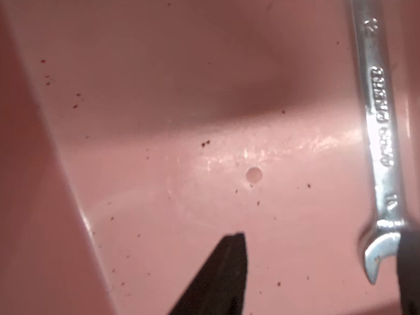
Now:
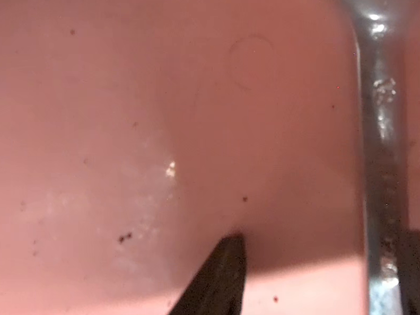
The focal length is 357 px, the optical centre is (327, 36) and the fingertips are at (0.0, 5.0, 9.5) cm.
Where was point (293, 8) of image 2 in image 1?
out of view
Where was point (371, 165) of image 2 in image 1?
[366, 81]
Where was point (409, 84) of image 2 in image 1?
[387, 23]
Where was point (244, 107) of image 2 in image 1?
[279, 47]
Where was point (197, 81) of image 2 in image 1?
[247, 31]
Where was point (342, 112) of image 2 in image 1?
[344, 46]
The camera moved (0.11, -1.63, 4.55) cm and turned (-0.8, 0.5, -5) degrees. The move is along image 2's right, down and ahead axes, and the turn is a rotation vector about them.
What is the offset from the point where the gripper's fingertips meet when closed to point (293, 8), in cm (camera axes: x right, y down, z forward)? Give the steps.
Same point in image 1: out of view, so can't triangulate
Depth by eye ≈ 8.6 cm
Right of the camera = (x − centre x) × depth ÷ focal length = (293 − 327) × 8.6 ÷ 357 = -0.8 cm
Down from the camera = (y − centre y) × depth ÷ focal length = (8 − 36) × 8.6 ÷ 357 = -0.7 cm
Offset = (right, down, depth) − fingertips = (-0.8, -0.7, 8.6) − (0.0, 5.0, 9.5) = (-0.8, -5.7, -0.9) cm
Would closing now pinch that exact spot? no
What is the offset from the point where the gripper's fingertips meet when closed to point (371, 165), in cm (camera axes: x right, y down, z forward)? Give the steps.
Same point in image 1: (366, 81)
Lens distortion: small
Without the rotation = (366, 81) rotated by (0.8, -0.5, 5) degrees = (359, 79)
Disparity in y = 79 − 165 = -86 px
Pixels from centre = 79 − 36 = 43 px
Depth = (focal length × move down − pixels from centre × move ahead) ÷ disparity = (357 × (-1.63) − 43 × 4.55) ÷ (-86) = (-581.91 − 195.65) ÷ (-86) = -777.56 ÷ (-86) = 9.0 cm
Right of the camera ≈ 1.1 cm
Down from the camera ≈ 3.1 cm
Offset = (right, down, depth) − fingertips = (1.1, 3.1, 9.0) − (0.0, 5.0, 9.5) = (1.1, -1.9, -0.5) cm
Would closing now pinch that exact spot? no
